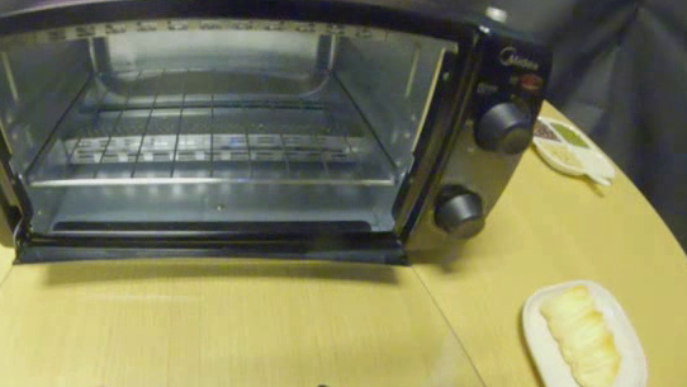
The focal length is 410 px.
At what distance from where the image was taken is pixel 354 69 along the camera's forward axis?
36.7cm

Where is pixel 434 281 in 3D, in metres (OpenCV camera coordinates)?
(0.074, 0.075, 0.315)

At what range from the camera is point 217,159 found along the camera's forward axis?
326 millimetres

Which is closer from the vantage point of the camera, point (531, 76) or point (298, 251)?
point (531, 76)

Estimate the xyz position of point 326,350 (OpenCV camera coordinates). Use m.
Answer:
(-0.006, 0.112, 0.246)

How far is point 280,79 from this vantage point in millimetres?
426

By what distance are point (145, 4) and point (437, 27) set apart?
13.9cm

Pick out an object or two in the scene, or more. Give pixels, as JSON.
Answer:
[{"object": "toaster oven", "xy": [209, 130]}, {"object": "food", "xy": [583, 340]}]

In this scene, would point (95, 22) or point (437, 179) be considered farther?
point (437, 179)

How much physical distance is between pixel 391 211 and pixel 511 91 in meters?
0.13

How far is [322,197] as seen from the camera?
0.30 metres

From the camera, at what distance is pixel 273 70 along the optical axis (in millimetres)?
424

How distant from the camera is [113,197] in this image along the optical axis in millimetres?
252

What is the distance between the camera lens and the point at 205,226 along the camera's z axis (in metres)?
0.26

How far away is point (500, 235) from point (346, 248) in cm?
18.1

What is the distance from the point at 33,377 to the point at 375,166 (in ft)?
0.96

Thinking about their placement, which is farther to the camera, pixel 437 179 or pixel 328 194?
pixel 328 194

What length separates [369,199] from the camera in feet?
1.01
